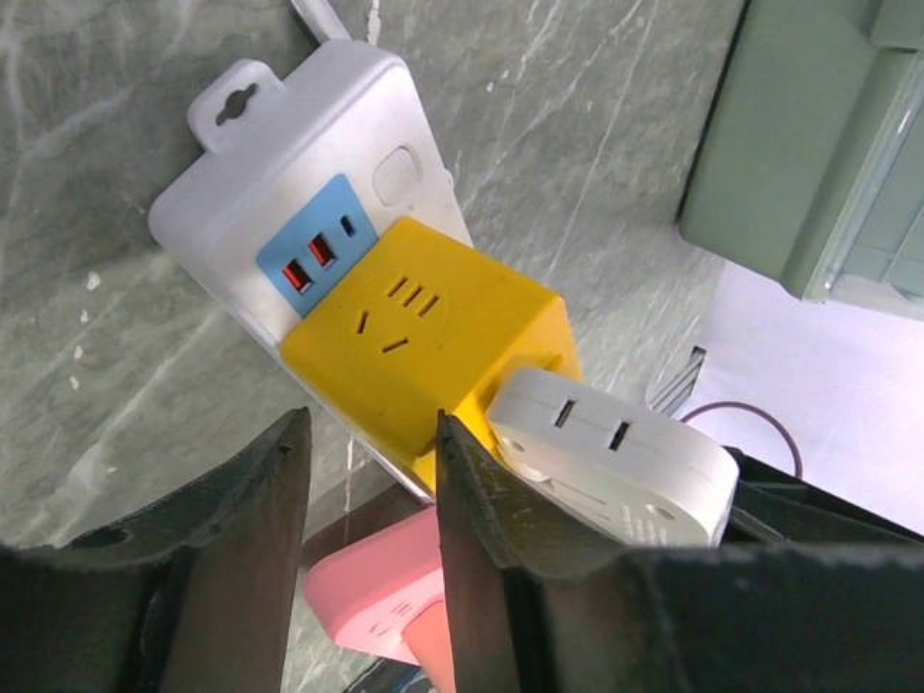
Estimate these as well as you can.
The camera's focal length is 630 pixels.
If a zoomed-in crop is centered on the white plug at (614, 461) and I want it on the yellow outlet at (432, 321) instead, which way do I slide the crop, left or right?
Left.
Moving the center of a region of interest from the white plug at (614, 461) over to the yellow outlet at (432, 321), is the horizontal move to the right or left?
Left.
